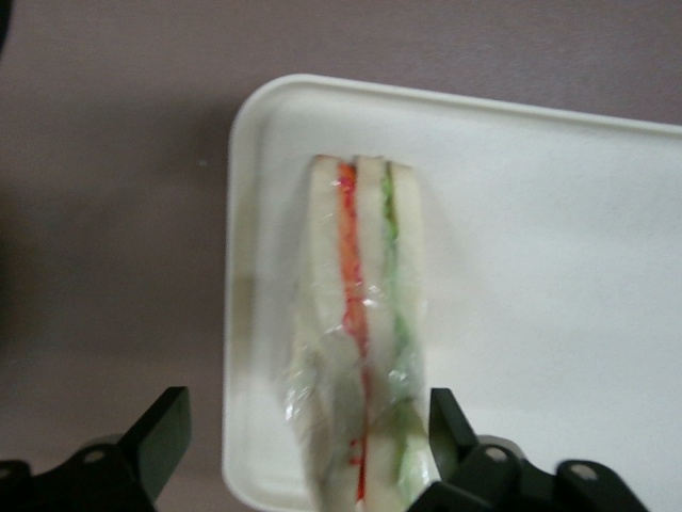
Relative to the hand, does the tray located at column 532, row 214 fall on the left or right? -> Right.
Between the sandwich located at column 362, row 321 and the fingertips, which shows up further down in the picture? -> The fingertips.
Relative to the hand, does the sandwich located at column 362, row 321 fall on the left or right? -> Right.
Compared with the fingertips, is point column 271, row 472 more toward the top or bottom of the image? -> Bottom.
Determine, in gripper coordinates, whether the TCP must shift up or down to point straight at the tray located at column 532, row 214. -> Up.
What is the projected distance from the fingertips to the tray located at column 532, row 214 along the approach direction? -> Roughly 57 mm.
